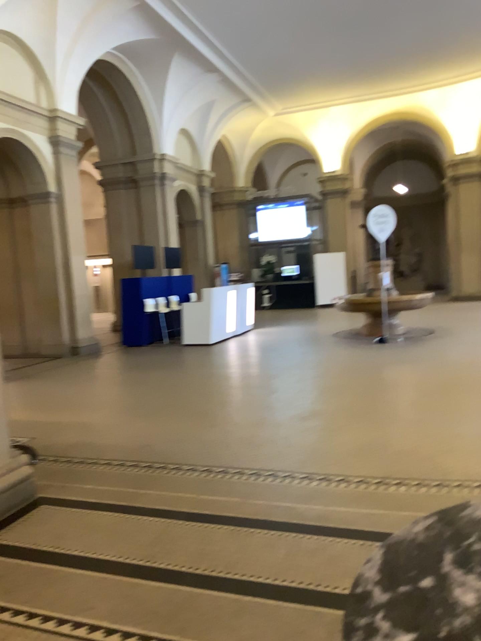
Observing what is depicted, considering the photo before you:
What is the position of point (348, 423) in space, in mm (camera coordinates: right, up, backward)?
(972, -980, -4719)

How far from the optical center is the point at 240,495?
341 cm

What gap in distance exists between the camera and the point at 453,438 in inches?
162

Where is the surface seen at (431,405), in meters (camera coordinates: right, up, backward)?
(1.79, -0.86, -4.95)

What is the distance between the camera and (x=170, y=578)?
2.50 m

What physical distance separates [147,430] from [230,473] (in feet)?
4.23

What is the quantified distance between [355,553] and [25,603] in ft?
5.13

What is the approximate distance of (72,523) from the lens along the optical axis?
3.16 metres

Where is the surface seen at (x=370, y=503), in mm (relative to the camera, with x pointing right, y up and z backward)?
(780, -1128, -3139)

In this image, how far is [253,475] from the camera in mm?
3725

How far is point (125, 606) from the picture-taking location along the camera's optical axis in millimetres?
2326

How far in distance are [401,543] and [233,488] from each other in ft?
10.0

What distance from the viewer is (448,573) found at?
1.81 feet

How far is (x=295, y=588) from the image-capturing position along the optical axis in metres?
2.36

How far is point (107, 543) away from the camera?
288cm
